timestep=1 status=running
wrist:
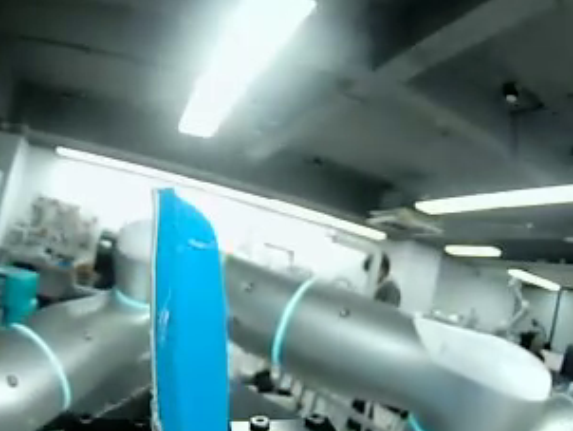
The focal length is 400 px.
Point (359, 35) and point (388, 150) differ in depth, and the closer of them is point (359, 35).
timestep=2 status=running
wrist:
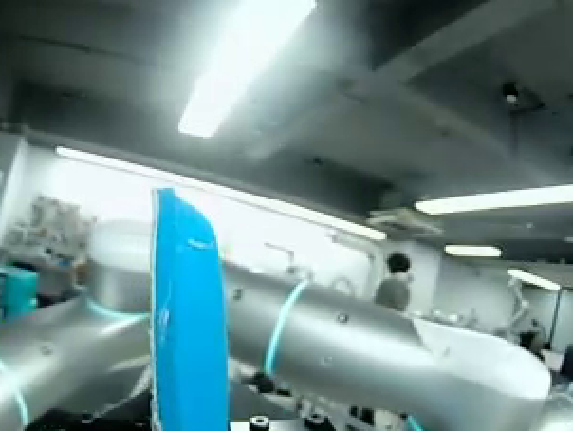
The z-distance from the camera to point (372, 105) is 3.4 m.
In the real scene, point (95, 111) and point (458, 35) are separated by 4.2 m, point to point.
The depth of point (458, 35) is 1.9 m.
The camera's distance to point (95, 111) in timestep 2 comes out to 4.4 m.
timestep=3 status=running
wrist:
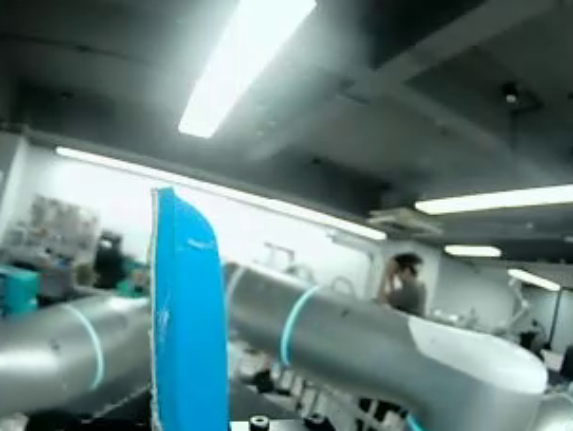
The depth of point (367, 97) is 2.9 m.
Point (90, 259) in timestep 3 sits 4.1 m from the camera.
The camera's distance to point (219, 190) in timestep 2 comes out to 5.0 m.
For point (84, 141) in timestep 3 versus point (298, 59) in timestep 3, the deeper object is point (84, 141) in timestep 3.
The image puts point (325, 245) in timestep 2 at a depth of 5.3 m.
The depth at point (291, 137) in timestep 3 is 3.9 m.
